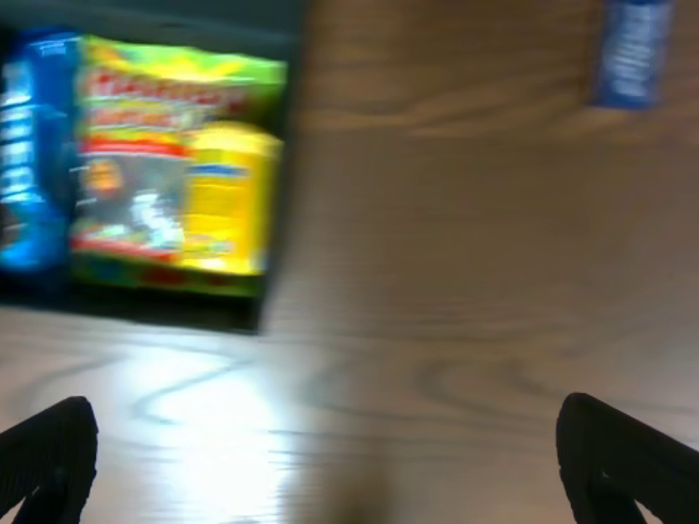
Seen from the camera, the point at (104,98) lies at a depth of 31 cm.
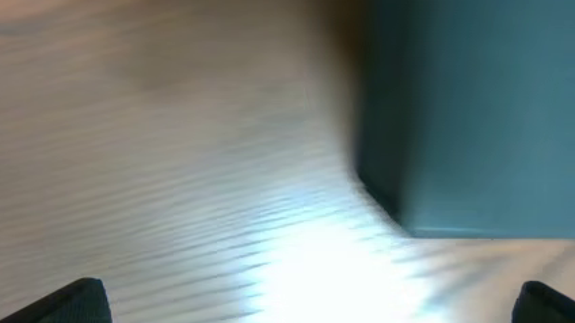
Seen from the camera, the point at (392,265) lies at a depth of 24 cm.
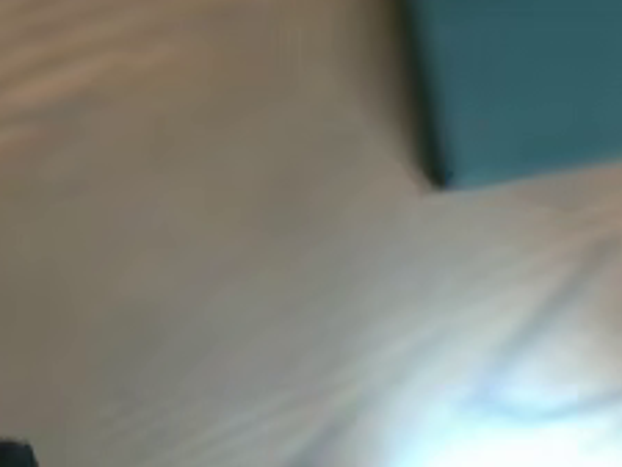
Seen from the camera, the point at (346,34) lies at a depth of 42 cm.
